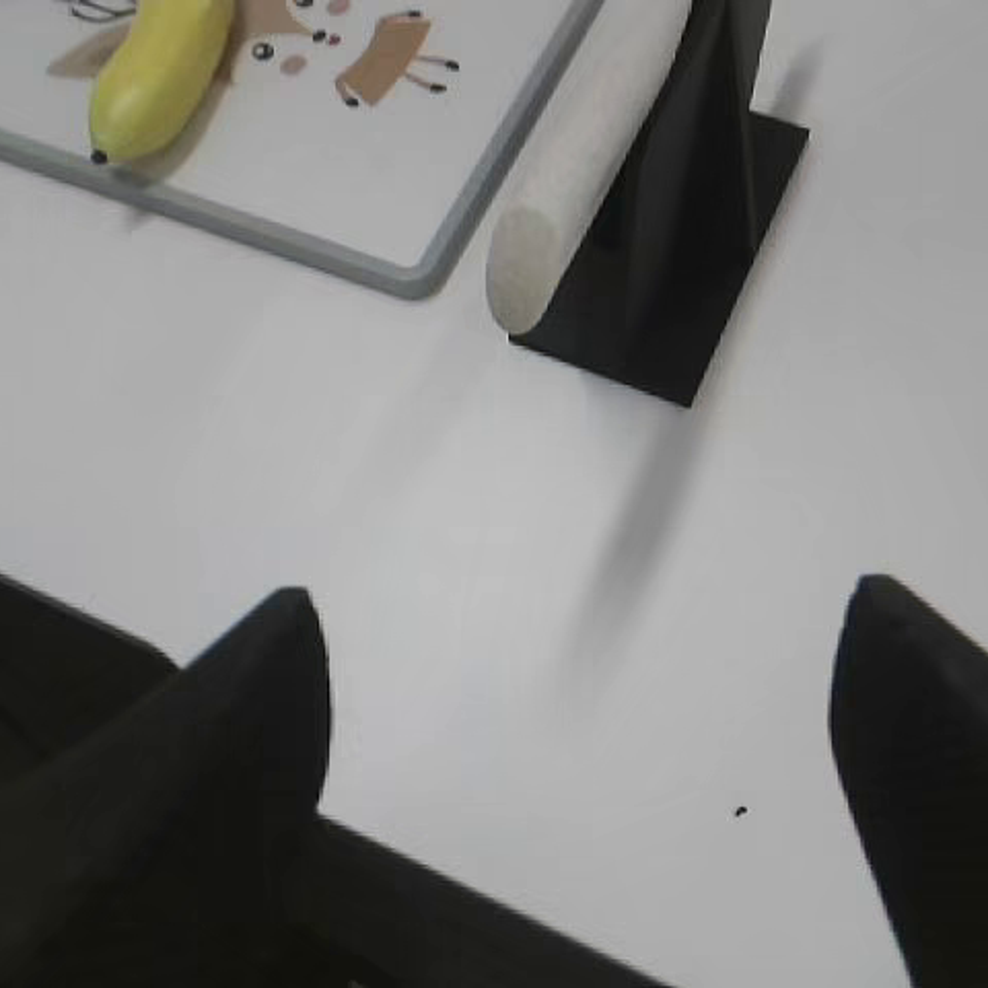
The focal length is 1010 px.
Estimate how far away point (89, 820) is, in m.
0.073
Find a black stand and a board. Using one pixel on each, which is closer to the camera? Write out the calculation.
Black stand: pixel (649, 289), depth ≈ 37.8 cm
Board: pixel (357, 169), depth ≈ 43.1 cm
Depths: 37.8 < 43.1
Answer: black stand
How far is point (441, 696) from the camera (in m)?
0.335
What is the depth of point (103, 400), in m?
0.383
